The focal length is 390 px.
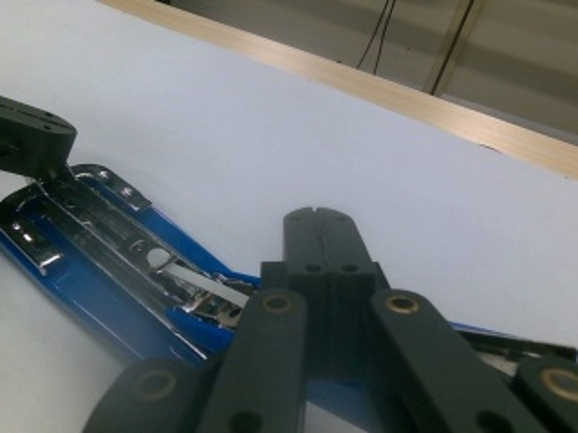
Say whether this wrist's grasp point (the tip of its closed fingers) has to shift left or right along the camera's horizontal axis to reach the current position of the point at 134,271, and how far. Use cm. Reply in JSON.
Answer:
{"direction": "left", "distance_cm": 6.1}

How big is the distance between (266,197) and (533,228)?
0.505ft

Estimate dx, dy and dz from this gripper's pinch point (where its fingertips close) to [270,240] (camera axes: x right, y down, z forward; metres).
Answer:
(-0.015, 0.005, 0.079)

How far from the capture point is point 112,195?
0.174m

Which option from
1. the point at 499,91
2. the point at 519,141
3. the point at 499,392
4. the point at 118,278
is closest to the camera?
the point at 499,392

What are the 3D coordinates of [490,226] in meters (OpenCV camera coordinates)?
(0.113, 0.006, 0.223)

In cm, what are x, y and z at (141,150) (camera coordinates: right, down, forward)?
(-8.6, -3.8, 22.6)

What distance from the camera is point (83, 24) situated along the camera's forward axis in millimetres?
338

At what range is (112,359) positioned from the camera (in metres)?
0.140

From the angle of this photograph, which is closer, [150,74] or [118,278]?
[118,278]

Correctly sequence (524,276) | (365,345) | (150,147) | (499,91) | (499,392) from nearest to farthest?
1. (499,392)
2. (365,345)
3. (524,276)
4. (150,147)
5. (499,91)

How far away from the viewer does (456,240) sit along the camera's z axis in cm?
21.0

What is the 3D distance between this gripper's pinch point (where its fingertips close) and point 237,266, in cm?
7.4

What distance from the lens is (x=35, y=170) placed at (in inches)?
6.23

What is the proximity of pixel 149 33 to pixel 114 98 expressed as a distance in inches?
4.50

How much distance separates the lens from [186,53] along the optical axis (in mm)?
326

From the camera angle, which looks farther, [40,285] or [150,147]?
[150,147]

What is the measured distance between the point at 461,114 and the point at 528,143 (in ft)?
0.201

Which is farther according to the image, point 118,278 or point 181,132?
point 181,132

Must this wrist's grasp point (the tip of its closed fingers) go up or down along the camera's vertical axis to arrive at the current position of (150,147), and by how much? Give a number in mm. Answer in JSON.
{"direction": "up", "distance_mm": 48}

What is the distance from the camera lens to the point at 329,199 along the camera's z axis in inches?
8.66

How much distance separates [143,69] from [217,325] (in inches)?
10.03

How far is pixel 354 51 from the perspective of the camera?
1365mm

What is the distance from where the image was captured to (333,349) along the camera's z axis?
0.082 metres

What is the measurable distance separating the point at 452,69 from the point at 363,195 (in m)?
1.271

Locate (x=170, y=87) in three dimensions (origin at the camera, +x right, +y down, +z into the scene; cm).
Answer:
(-8.6, -9.4, 28.2)

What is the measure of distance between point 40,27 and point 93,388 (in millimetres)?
323
